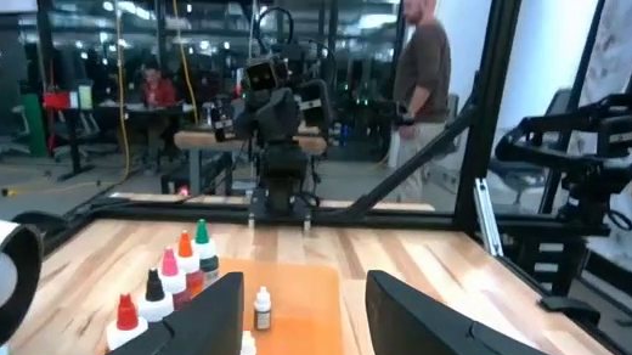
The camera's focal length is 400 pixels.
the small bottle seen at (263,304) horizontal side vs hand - left
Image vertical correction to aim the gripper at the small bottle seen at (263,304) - down
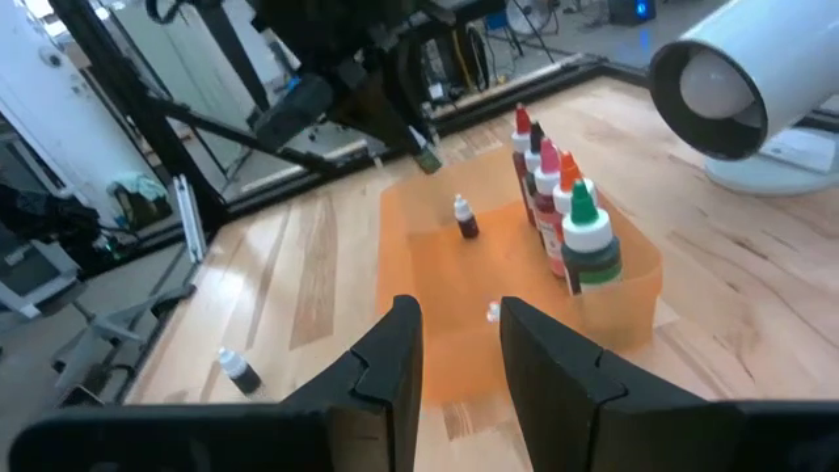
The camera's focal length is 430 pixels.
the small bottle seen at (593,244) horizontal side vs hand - right
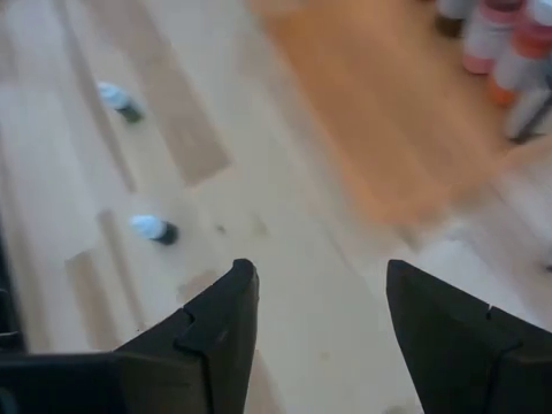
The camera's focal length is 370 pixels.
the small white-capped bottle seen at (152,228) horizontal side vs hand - left
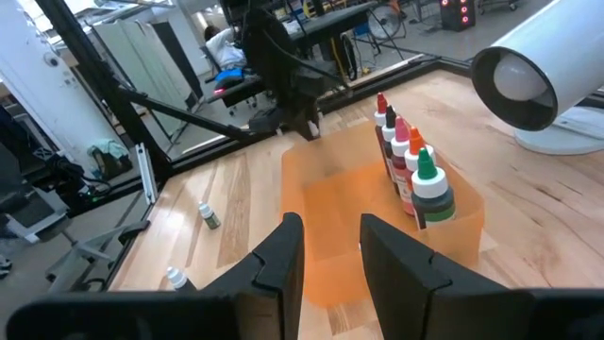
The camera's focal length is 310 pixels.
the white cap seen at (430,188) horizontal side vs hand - right
